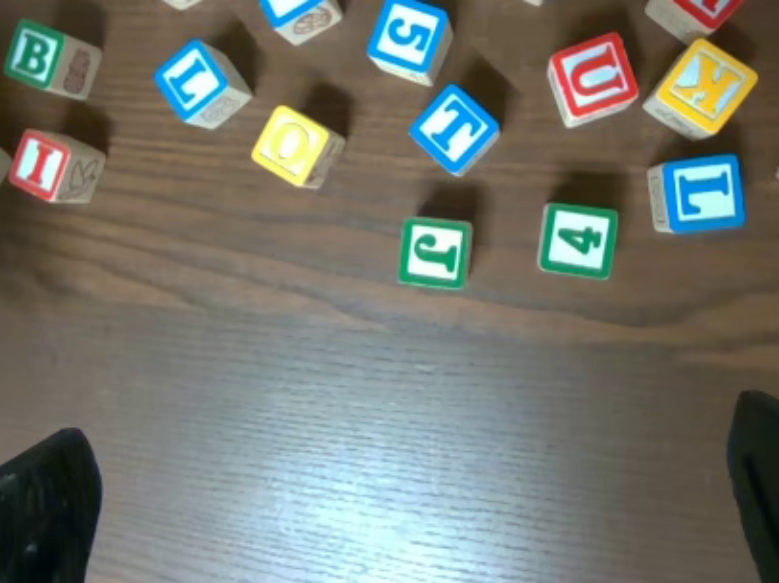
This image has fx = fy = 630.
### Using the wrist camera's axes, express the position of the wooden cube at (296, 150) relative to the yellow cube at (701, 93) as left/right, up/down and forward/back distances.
0.175 m left, 0.020 m down and 0.033 m forward

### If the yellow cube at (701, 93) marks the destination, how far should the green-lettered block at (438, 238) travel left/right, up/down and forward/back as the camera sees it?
0.109 m right, 0.062 m up and 0.022 m back

